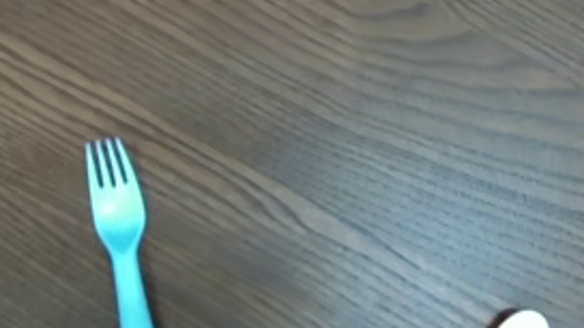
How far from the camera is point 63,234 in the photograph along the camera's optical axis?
13.78 inches

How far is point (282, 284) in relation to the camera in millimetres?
351

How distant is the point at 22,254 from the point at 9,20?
120 millimetres

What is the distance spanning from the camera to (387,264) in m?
0.354

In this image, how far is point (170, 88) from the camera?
36.0cm

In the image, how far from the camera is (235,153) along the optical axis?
0.358 m

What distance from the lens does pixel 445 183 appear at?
360 millimetres

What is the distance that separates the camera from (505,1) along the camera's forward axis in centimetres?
37.2

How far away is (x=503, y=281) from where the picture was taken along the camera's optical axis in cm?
35.5

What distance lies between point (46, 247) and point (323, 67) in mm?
168

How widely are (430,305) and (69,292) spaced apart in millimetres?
182

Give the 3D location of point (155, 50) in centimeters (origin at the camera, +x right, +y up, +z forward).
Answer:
(-7.0, 5.8, 36.2)

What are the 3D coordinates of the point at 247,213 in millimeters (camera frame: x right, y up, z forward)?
(-22, -25, 355)

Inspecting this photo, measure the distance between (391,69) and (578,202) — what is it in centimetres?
12.0

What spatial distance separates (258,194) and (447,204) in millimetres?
97

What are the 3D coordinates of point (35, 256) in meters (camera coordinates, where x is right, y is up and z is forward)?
(-0.128, -0.046, 0.349)

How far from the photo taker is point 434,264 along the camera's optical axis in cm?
35.5

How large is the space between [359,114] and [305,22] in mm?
56
